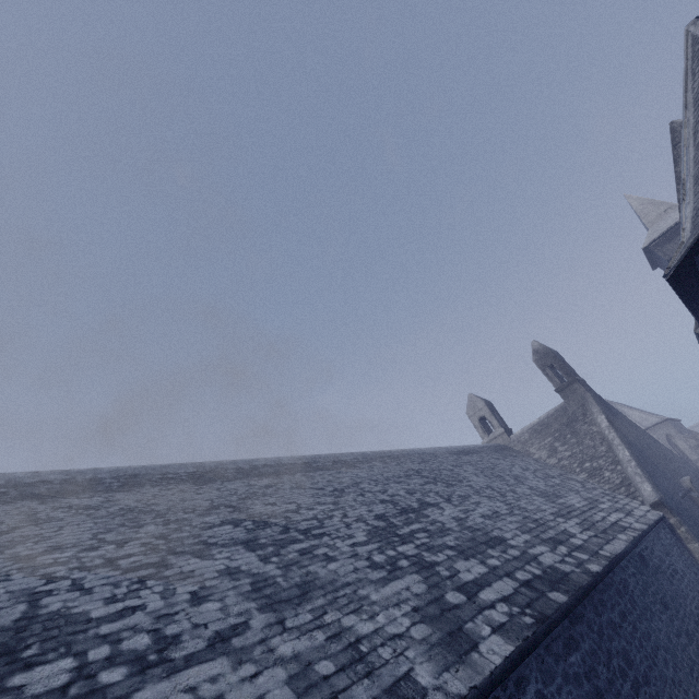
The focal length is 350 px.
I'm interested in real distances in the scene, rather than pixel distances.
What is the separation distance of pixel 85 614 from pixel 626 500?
16.6m

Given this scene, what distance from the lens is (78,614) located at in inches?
170

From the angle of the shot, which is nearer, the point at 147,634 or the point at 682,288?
the point at 147,634

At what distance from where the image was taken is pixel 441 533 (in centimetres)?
803

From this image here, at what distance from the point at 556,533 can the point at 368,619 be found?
21.6 feet

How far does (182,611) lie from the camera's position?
15.1 ft

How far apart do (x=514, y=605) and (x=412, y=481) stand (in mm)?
6596

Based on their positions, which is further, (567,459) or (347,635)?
(567,459)

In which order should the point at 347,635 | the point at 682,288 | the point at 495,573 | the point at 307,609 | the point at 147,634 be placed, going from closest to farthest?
the point at 147,634
the point at 347,635
the point at 307,609
the point at 495,573
the point at 682,288

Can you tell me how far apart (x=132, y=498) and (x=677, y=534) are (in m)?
17.0

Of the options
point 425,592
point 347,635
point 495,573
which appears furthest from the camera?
point 495,573

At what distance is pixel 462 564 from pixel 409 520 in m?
2.01

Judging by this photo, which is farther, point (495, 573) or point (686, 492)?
point (686, 492)

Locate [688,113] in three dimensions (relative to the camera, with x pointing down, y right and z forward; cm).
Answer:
(-547, 784, 808)

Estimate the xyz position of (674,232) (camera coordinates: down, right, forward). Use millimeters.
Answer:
(-7485, 20715, 22281)

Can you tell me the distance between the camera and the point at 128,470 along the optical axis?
370 inches

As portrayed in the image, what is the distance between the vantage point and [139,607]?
4574 millimetres

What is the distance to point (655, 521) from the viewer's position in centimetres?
1132

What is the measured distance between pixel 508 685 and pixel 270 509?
5.61m

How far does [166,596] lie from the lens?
4.86 metres

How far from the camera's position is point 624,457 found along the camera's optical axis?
14930 millimetres

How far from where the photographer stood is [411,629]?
477cm

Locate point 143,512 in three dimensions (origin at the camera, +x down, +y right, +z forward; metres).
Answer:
(3.49, -4.40, 7.47)
